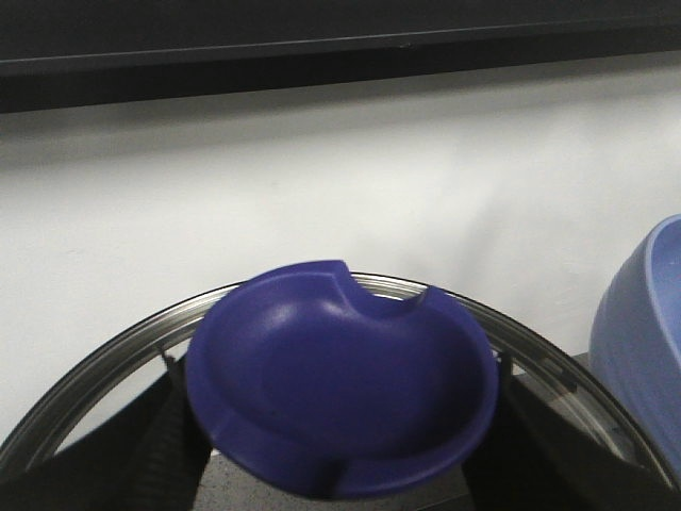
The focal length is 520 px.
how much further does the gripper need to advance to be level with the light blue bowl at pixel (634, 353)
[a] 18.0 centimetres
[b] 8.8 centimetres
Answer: b
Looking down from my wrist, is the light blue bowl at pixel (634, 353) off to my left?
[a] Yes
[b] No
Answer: b
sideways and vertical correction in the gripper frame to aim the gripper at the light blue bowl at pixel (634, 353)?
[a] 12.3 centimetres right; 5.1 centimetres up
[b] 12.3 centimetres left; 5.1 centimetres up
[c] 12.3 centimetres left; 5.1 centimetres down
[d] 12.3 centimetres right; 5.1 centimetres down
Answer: d
